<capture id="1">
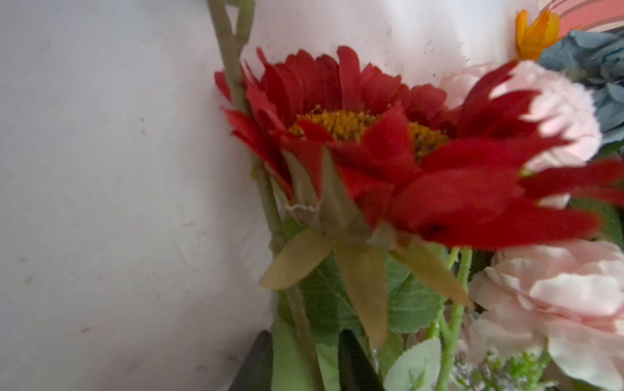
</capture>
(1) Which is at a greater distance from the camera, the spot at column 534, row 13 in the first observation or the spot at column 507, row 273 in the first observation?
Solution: the spot at column 534, row 13 in the first observation
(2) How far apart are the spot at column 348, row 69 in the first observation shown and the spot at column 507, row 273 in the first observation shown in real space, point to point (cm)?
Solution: Estimated: 11 centimetres.
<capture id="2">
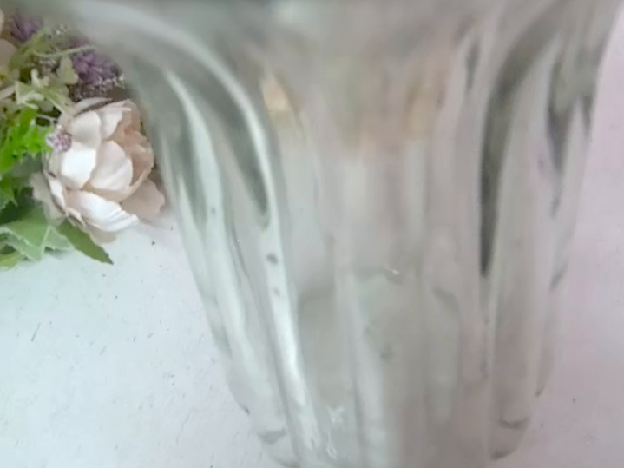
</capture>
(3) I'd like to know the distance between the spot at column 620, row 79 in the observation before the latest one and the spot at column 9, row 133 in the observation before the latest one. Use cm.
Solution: Around 28 centimetres.
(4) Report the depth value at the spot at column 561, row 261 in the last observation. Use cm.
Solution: Its depth is about 22 centimetres.
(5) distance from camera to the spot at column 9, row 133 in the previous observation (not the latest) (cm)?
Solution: Roughly 6 centimetres.
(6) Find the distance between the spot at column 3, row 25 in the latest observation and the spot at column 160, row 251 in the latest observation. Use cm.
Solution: 10 centimetres
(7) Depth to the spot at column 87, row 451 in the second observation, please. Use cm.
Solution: The depth is 22 centimetres.
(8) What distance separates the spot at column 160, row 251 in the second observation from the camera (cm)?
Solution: Looks like 25 centimetres.
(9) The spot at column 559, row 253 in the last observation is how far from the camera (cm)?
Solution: Approximately 22 centimetres.
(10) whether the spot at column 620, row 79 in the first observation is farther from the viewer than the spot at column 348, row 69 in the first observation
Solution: yes
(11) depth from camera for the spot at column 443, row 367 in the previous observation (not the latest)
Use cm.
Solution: It's 11 centimetres away.
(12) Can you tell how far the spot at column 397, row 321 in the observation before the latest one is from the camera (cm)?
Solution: That's 10 centimetres.
